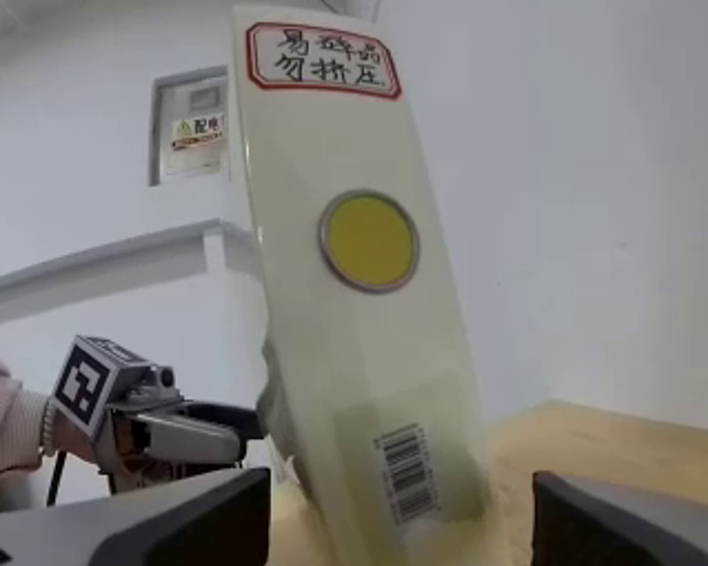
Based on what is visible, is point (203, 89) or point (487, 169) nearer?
point (487, 169)

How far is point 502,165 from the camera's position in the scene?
57.1 cm

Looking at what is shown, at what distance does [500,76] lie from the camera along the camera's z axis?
0.52 metres

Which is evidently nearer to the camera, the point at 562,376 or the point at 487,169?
the point at 562,376

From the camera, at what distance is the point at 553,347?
0.50 meters

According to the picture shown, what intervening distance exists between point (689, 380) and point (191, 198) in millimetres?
1413

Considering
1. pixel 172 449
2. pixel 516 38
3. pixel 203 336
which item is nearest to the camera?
pixel 172 449

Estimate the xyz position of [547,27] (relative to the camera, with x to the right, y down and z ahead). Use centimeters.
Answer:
(27.9, -39.4, 38.9)

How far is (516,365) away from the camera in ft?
2.02

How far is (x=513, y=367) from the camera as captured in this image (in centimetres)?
62.5

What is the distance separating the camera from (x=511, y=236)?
0.58 m

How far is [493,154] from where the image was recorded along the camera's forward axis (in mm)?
594

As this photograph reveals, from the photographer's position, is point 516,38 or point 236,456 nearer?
point 236,456

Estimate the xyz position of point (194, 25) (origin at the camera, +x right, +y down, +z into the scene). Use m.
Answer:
(-0.780, -1.204, 1.321)

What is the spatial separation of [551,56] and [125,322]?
149.2cm

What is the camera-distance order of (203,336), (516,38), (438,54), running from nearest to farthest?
(516,38) → (438,54) → (203,336)

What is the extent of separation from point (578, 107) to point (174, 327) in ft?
4.44

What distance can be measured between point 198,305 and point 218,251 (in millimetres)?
214

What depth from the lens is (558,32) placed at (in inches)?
14.67

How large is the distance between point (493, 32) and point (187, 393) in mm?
1402

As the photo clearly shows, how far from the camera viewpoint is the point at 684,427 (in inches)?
10.57

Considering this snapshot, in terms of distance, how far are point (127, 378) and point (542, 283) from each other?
1.898 feet

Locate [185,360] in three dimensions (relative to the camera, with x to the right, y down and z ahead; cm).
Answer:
(-63.5, 28.3, 119.2)
